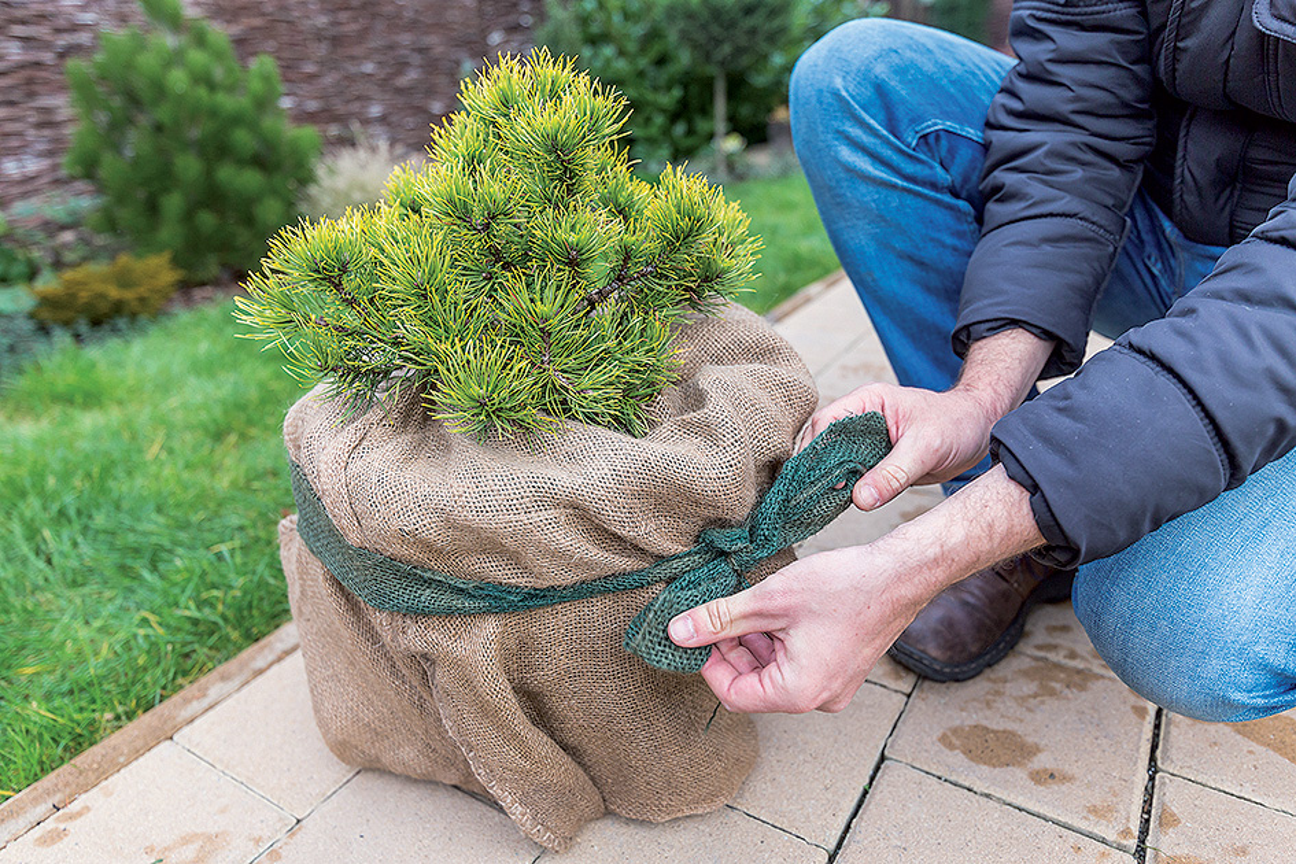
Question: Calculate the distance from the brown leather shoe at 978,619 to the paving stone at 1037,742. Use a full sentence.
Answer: A straight line from the brown leather shoe at 978,619 to the paving stone at 1037,742 would be 116 millimeters long.

